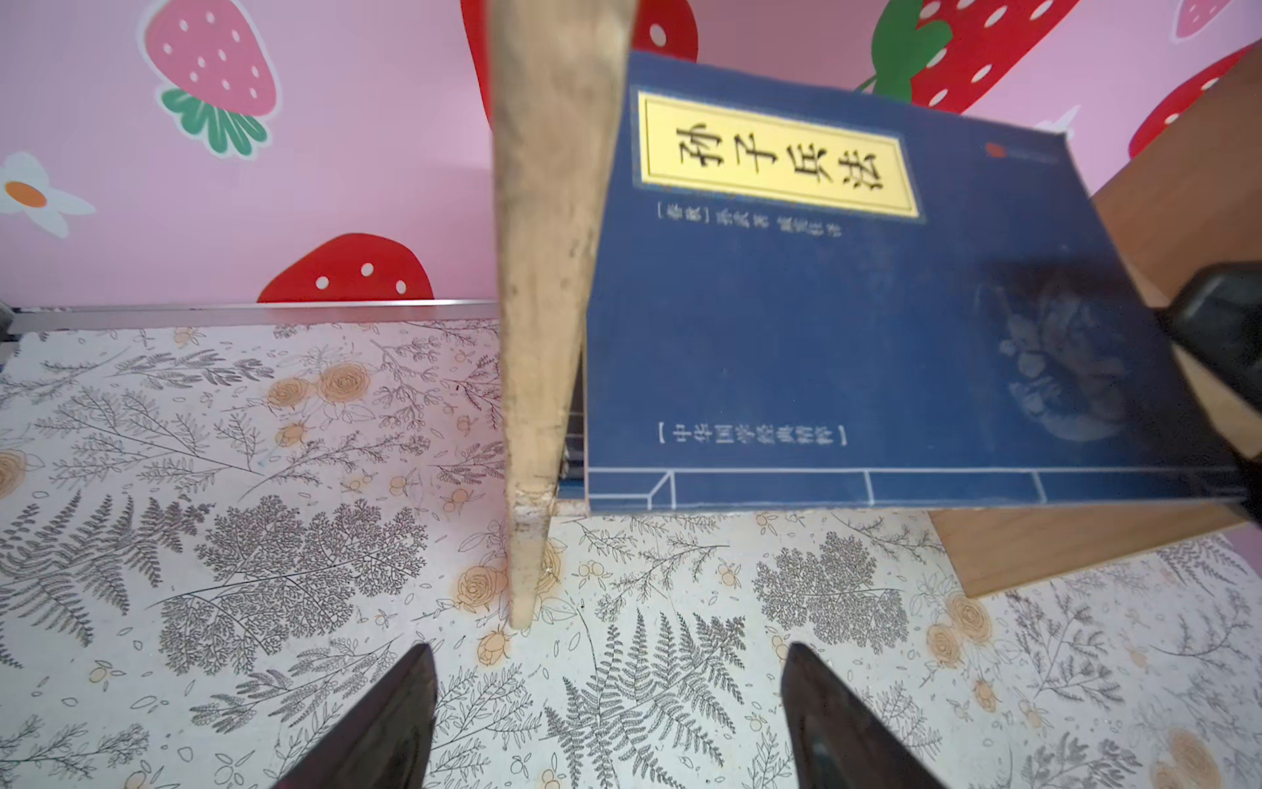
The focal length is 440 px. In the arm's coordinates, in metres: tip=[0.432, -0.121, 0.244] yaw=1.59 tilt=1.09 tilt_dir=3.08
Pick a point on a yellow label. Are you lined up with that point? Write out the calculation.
Yellow label: at (716, 149)
Going straight down, the gripper lands at: (552, 728)
Error right in the image ~ 0.029 m
Error up in the image ~ 0.133 m
Image right, in the arm's axes = (cos(yaw), sin(yaw)) = (cos(1.59), sin(1.59)) = (-0.019, 1.000)
Image up, in the arm's axes = (-sin(yaw), cos(yaw)) = (-1.000, -0.019)
Move = error right * image right + error up * image up = 0.029 * (-0.019, 1.000) + 0.133 * (-1.000, -0.019) = (-0.134, 0.026) m
Target = tip + move = (0.432, -0.121) + (-0.134, 0.026) = (0.298, -0.095) m
Length of the move = sqrt((-0.134)**2 + 0.026**2) = 0.136 m
Lined up (within 0.02 m)? 0.136 >= 0.02, so no
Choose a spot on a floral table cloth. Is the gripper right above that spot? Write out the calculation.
Floral table cloth: at (252, 494)
Going straight down, the gripper lands at: (552, 728)
Error right in the image ~ -0.228 m
Error up in the image ~ 0.131 m
Image right, in the arm's axes = (cos(yaw), sin(yaw)) = (cos(1.59), sin(1.59)) = (-0.019, 1.000)
Image up, in the arm's axes = (-sin(yaw), cos(yaw)) = (-1.000, -0.019)
Move = error right * image right + error up * image up = -0.228 * (-0.019, 1.000) + 0.131 * (-1.000, -0.019) = (-0.127, -0.230) m
Target = tip + move = (0.432, -0.121) + (-0.127, -0.230) = (0.305, -0.351) m
Length of the move = sqrt((-0.127)**2 + (-0.230)**2) = 0.263 m
Lined up (within 0.02 m)? 0.263 >= 0.02, so no
